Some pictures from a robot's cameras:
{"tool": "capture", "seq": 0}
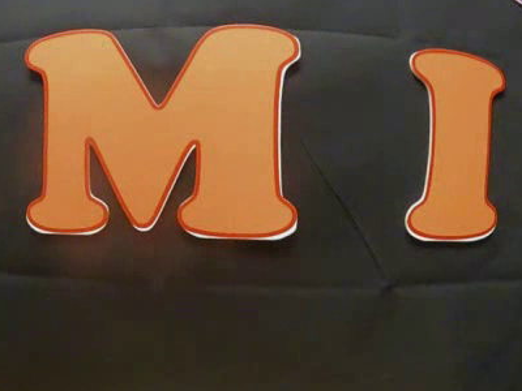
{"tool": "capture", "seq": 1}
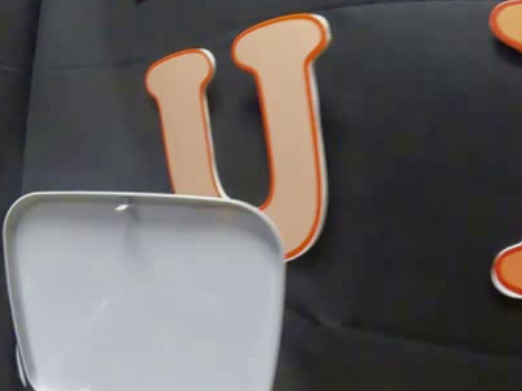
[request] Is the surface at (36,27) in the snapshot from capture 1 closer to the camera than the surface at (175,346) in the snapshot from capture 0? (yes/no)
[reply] no
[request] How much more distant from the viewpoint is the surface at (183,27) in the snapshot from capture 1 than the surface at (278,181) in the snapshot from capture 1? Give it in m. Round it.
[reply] approx. 0.10 m
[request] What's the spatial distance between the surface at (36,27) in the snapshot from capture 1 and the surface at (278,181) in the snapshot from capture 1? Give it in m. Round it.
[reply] approx. 0.81 m
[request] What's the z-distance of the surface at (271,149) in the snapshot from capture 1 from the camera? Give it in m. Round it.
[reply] approx. 0.50 m
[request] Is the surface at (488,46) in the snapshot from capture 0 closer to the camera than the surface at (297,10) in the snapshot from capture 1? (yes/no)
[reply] no
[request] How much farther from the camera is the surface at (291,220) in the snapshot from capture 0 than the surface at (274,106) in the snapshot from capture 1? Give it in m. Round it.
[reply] 0.09 m
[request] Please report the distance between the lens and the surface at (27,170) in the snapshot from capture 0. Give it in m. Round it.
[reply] approx. 0.54 m
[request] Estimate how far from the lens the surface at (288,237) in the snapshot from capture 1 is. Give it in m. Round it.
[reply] approx. 0.50 m
